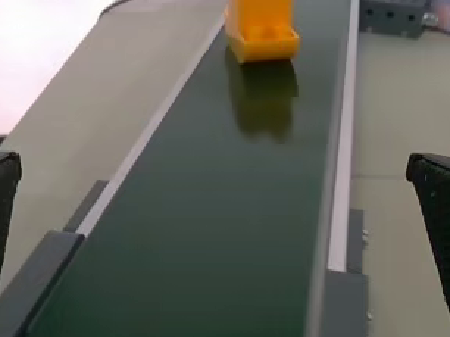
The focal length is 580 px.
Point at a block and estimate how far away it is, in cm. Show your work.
Location: (258, 18)
Edge pixels: (226, 19), (291, 13)
Apparent size = sqrt((291 - 226)**2 + (19 - 13)**2) = 65 px
Physical size ~ 3.9 cm
Depth = focal length * physical size / apparent size = 580 * 3.9 / 65 = 34.8 cm
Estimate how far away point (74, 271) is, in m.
0.185
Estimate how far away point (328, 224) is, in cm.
19.6
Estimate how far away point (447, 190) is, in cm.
9.1
